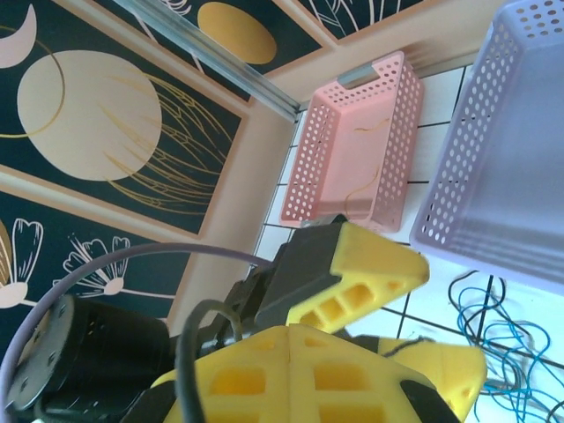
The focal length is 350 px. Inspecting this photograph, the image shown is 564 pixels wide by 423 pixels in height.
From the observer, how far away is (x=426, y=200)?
1.388 ft

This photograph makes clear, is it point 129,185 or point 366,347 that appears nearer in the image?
point 366,347

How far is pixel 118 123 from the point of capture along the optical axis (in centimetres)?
70.3

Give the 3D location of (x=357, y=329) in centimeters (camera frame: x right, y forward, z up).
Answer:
(11.6, 53.1, -17.4)

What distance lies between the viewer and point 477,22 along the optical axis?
509 millimetres

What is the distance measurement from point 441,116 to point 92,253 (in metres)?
0.687

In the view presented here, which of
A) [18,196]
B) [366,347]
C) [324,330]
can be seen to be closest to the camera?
[324,330]

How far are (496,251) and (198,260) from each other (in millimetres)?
613

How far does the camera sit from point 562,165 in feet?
1.295

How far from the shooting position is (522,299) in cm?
38.3

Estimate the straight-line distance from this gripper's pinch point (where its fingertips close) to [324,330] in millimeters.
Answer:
54

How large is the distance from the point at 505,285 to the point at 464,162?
160 mm

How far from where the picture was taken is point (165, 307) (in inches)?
30.80

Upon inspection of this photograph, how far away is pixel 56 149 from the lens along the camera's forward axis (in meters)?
0.643

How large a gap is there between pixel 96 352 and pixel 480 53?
512 mm

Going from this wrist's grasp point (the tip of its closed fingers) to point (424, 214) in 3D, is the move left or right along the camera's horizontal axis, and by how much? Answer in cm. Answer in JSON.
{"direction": "right", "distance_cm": 17.2}

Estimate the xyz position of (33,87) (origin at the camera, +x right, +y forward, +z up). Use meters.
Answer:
(-0.444, 0.616, 0.228)

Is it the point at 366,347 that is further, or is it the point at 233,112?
the point at 233,112

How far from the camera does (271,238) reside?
2.558ft

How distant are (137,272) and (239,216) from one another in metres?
0.270

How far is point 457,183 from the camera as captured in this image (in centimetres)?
45.0

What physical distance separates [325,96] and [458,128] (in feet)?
1.071

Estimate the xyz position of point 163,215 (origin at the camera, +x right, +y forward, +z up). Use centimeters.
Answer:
(-26.2, 76.9, -0.1)

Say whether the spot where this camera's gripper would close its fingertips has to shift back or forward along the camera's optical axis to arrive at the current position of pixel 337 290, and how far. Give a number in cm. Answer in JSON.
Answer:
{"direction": "forward", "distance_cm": 4.2}

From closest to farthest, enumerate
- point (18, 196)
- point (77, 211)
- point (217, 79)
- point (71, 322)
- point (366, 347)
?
point (71, 322) → point (366, 347) → point (18, 196) → point (77, 211) → point (217, 79)

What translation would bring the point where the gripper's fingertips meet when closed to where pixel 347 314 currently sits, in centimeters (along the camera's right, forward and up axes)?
(2.5, 4.8, -0.6)

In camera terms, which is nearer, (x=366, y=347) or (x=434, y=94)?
(x=366, y=347)
